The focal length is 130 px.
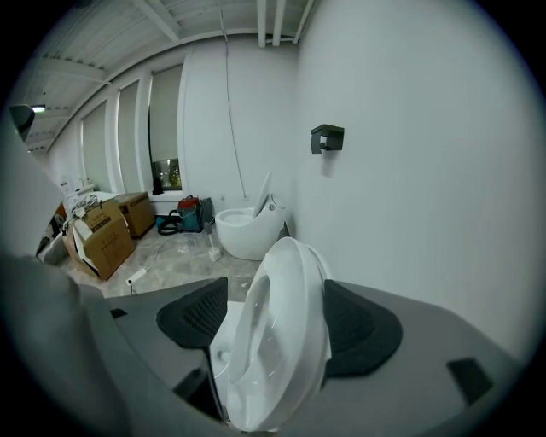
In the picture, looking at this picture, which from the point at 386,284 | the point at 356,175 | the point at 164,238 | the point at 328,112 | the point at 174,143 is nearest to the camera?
the point at 386,284

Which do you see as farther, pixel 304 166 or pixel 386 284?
pixel 304 166

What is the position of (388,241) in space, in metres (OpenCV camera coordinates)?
(0.325, 0.070, 0.293)

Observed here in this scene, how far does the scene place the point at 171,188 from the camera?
1.918m

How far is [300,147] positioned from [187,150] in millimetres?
1514

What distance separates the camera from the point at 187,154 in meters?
1.486

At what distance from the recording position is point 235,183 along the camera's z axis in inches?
67.37

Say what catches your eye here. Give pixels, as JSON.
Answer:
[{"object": "lid", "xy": [317, 282]}, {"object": "seat", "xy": [269, 341]}]

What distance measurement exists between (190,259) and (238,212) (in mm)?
721

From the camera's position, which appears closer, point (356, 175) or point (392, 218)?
point (392, 218)

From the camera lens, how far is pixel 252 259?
124.8 cm

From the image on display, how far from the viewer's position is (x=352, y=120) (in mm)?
409

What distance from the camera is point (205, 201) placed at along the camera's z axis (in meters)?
1.652

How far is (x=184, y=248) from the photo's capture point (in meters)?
1.297

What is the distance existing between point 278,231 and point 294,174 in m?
0.683

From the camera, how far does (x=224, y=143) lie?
148.0cm

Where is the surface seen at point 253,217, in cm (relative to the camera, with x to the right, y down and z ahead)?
(-16.7, 0.5, 102.2)

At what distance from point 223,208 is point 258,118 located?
4.398 feet
